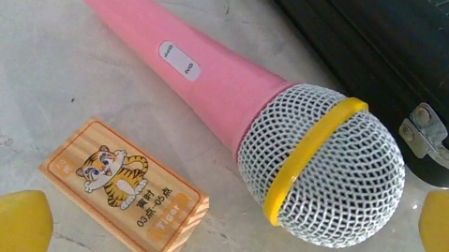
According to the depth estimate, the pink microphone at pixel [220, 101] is fourteen centimetres from the camera.
